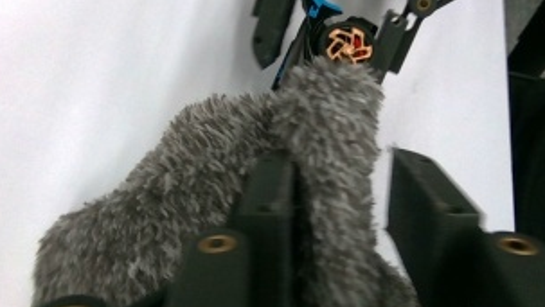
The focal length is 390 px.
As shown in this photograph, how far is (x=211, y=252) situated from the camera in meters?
0.07

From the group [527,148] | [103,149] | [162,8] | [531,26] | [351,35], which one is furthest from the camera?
[531,26]

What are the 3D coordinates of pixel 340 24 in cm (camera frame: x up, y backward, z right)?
(4.6, -13.8, 2.5)

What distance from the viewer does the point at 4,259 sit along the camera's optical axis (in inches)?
6.91

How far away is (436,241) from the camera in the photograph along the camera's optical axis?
2.79 inches

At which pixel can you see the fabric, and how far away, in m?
[196, 162], 0.104 m

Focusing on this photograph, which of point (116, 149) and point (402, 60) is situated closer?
point (402, 60)

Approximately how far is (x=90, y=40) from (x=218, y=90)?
7.1cm

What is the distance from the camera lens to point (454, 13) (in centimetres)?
22.6

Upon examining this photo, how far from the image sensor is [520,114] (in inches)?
12.58

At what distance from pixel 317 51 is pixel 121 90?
112 millimetres

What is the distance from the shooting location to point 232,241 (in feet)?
0.23

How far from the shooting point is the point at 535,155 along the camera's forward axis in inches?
11.01

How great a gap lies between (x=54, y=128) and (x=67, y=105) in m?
0.01

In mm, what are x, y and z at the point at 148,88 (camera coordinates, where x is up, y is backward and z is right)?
(33, -203, -62)

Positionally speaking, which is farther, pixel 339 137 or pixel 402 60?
pixel 402 60

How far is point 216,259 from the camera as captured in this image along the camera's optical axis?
65mm

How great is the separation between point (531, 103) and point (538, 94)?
1.9cm
